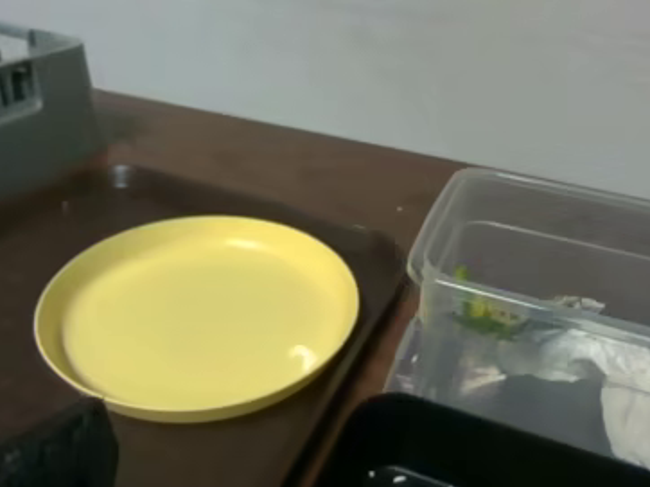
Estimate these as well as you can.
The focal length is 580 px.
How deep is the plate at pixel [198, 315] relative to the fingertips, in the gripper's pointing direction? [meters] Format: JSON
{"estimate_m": 0.237}
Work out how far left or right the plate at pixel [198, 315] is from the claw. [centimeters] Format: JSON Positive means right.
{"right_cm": -12.1}
